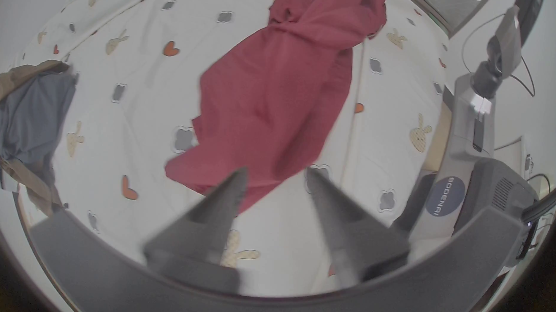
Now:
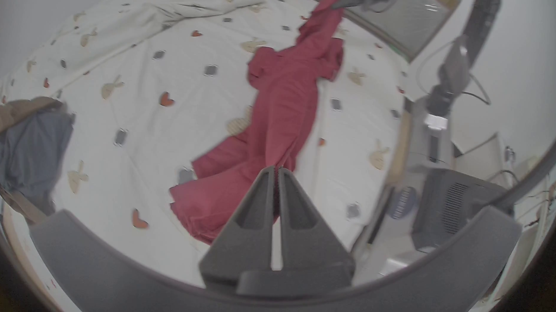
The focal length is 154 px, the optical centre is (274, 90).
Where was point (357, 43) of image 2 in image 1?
[396, 4]
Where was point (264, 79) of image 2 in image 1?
[289, 24]
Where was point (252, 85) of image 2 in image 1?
[274, 32]
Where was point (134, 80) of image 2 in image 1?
[140, 32]
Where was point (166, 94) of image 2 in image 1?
[171, 43]
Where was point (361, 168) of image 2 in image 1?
[401, 146]
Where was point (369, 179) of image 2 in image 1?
[408, 161]
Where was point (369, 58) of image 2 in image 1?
[409, 22]
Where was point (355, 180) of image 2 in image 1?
[394, 161]
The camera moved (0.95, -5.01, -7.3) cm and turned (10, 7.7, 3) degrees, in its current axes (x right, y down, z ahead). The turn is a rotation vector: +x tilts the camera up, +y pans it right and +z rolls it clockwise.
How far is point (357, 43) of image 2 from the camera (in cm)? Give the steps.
Match in image 1: (396, 4)
Lens distortion: too large to triangulate
Depth by eye ≈ 62.8 cm
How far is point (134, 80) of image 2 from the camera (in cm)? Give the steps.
Match in image 1: (140, 32)
Lens distortion: too large to triangulate
Depth by eye ≈ 34.3 cm
